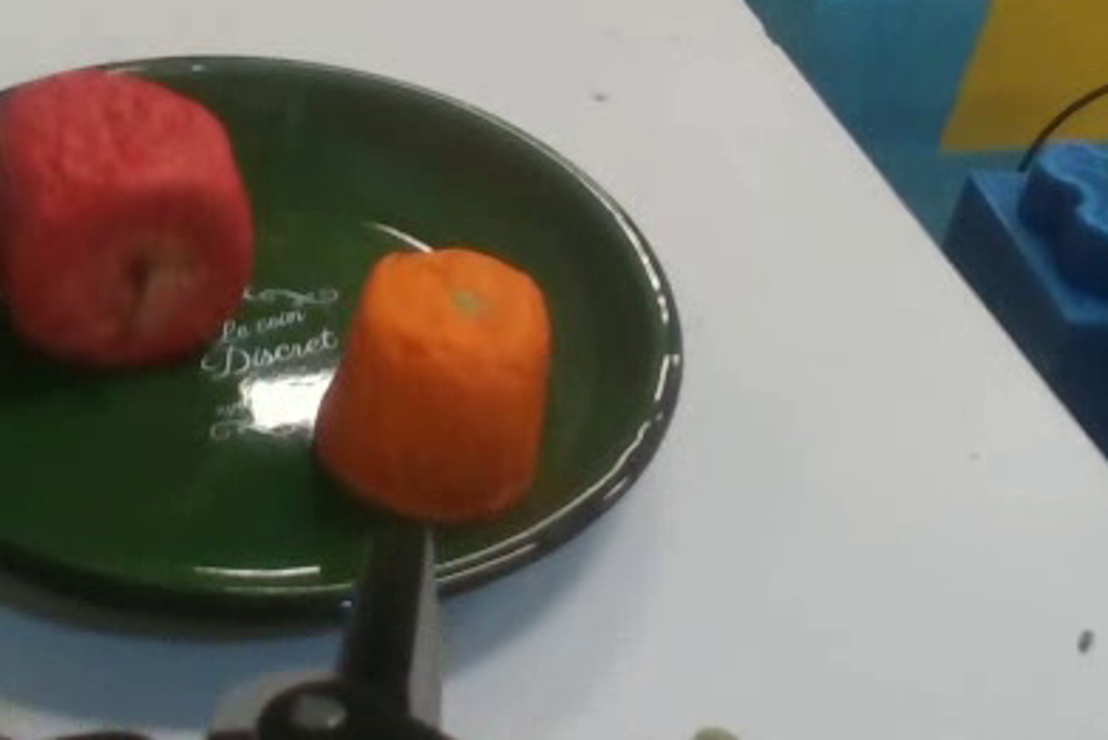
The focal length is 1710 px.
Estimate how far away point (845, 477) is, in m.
0.474
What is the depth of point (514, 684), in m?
0.398
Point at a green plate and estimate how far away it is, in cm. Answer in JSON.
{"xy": [151, 489], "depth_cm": 42.7}
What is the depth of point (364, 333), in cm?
41.9
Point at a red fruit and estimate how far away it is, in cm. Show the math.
Location: (120, 228)
Edges: (88, 72), (145, 361)
Apparent size = √((145 − 88)² + (361 − 72)²) = 295 px
Real size ≈ 7.8 cm
Depth = focal length × real size ÷ apparent size = 1710 × 7.8 ÷ 295 = 45.2 cm
